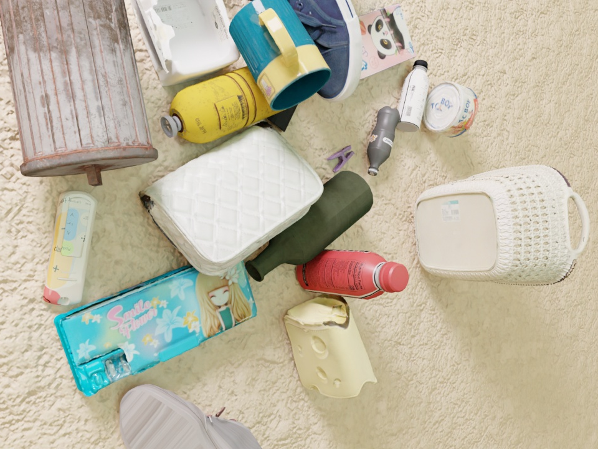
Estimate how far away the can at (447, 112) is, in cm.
93.8
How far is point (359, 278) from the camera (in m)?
0.719
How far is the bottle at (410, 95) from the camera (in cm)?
92.1
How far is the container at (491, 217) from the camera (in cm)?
88.2
